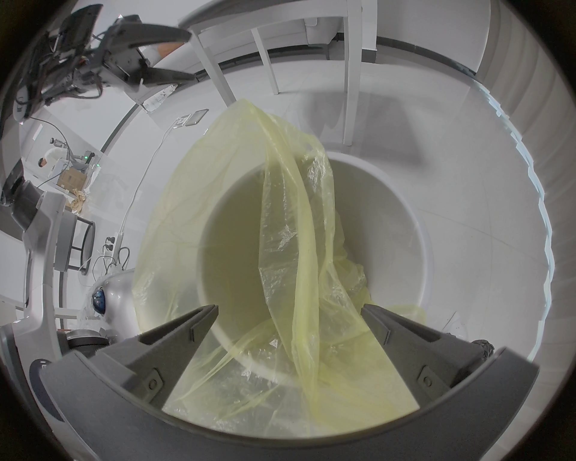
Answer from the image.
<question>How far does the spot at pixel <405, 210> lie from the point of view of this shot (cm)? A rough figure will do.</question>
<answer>From where the picture was taken, the spot at pixel <405, 210> is about 12cm away.</answer>
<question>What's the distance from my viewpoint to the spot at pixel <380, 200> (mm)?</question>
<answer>The spot at pixel <380, 200> sits 144mm from the camera.</answer>
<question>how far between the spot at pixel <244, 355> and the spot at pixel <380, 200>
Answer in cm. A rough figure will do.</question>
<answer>The real-world distance between the spot at pixel <244, 355> and the spot at pixel <380, 200> is approximately 20cm.</answer>
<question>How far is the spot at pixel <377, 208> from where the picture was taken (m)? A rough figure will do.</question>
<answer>The depth of the spot at pixel <377, 208> is 0.15m.</answer>
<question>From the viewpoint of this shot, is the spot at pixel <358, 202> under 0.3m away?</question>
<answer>yep</answer>
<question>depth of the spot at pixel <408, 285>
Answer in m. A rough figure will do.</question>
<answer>The camera sees the spot at pixel <408, 285> at a depth of 0.12m.</answer>
